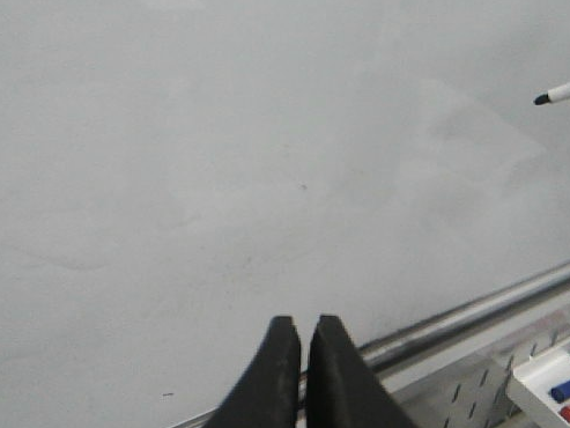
Give me the depth of pixel (448, 415). (in centimetres) Use a full sentence.
=> Along the camera's viewing axis, pixel (448, 415) is 53.6 centimetres out.
Estimate depth: pixel (67, 19). (in centimetres) Use a full sentence.
=> The camera sees pixel (67, 19) at a depth of 19.2 centimetres.
What's the z-distance of pixel (224, 347) from the camera (centimetres)? Use a full sentence.
=> Along the camera's viewing axis, pixel (224, 347) is 30.8 centimetres out.
From where this photo was taken, how far away is pixel (395, 83) (centimetres)? Use a full sentence.
=> The estimated depth of pixel (395, 83) from the camera is 29.2 centimetres.
I'm wondering how far pixel (355, 395) is from pixel (224, 347). (in centimetres) Use a full sentence.
=> distance from pixel (224, 347) to pixel (355, 395) is roughly 23.3 centimetres
How far does pixel (67, 19) sit from pixel (448, 415) (centimetres)? Use a full sentence.
=> The distance of pixel (448, 415) from pixel (67, 19) is about 48.2 centimetres.
Distance from pixel (395, 83) to pixel (263, 12) (centimetres)? Use a full sentence.
=> The estimated distance from pixel (395, 83) to pixel (263, 12) is 9.2 centimetres.
